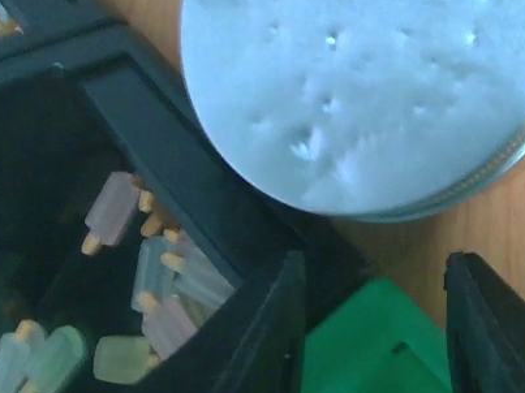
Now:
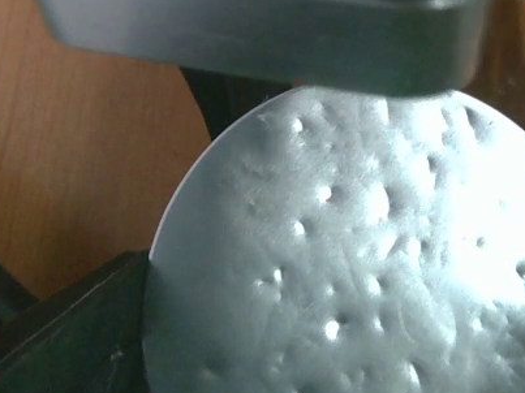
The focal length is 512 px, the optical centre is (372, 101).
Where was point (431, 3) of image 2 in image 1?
out of view
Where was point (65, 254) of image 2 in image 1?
hidden
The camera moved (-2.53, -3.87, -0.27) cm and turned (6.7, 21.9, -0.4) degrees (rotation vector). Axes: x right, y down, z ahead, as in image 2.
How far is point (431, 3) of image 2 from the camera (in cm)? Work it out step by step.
Same point in image 1: out of view, so can't triangulate
Estimated depth: about 4.0 cm
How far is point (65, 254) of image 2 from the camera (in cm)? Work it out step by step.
Same point in image 1: hidden, so can't triangulate
Estimated depth: about 15.9 cm
